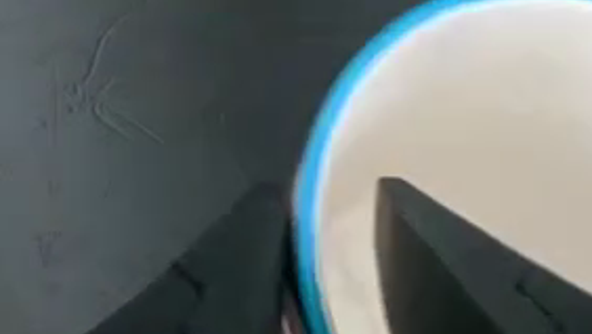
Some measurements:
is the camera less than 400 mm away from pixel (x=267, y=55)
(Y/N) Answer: Y
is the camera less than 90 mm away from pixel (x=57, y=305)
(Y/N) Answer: N
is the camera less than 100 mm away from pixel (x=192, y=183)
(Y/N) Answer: N
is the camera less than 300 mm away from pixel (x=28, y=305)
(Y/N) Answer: Y
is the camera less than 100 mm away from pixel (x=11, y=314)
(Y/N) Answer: N
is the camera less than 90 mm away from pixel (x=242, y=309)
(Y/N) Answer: Y
